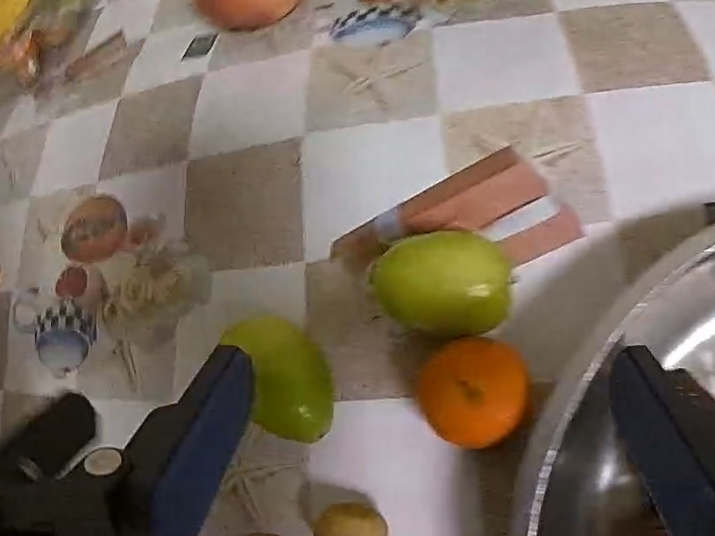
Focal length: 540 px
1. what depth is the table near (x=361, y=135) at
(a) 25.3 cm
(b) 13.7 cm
a
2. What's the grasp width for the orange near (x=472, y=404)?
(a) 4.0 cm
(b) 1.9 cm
a
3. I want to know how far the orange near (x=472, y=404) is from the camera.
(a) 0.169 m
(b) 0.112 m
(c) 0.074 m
a
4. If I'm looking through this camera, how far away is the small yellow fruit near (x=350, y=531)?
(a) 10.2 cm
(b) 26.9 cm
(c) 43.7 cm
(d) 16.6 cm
d
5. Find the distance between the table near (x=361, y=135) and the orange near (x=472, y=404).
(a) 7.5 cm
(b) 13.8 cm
b
